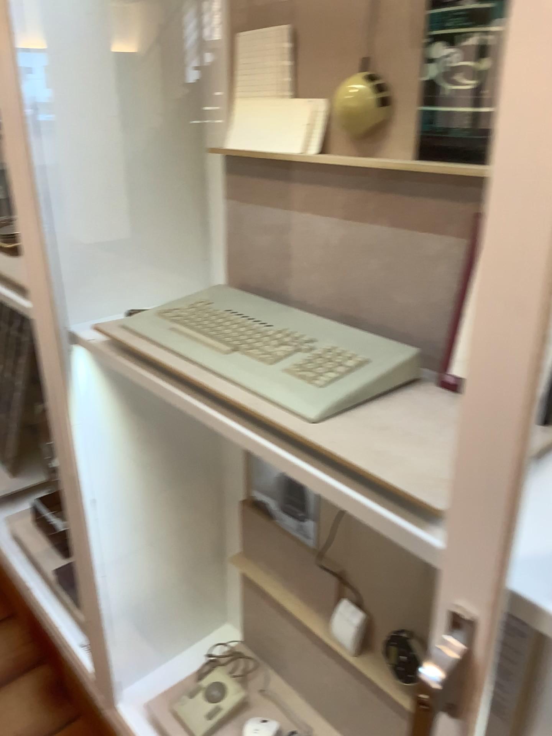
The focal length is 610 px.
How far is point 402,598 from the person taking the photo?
115cm

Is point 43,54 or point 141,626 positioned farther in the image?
point 141,626

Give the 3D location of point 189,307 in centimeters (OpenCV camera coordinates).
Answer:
(-14, -9, 104)

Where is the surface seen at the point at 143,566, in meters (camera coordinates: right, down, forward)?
(-0.32, 0.50, 1.48)

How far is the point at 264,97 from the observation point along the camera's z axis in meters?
1.01

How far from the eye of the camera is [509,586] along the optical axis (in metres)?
0.59

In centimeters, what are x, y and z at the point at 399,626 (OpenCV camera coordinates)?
(24, 50, 116)

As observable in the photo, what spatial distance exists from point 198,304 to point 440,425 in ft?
1.57

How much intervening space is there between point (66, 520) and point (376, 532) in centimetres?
72

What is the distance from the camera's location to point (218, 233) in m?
1.29

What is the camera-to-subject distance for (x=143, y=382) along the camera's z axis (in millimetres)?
931

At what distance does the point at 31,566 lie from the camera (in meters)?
1.99

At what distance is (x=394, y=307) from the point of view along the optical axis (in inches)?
36.9

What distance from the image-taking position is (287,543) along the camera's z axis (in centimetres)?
109

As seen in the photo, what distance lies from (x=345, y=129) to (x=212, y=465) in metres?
0.53

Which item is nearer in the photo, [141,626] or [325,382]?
[325,382]

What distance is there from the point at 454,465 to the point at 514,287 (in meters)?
0.18

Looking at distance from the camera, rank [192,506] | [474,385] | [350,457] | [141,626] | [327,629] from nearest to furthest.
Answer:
[474,385] < [350,457] < [327,629] < [192,506] < [141,626]

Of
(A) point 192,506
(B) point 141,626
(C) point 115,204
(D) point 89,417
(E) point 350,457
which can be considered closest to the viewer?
(E) point 350,457

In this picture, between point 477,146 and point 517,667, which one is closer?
point 477,146

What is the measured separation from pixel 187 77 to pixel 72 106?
23cm

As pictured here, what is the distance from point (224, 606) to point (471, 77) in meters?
1.31

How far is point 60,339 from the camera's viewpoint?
1.16 meters
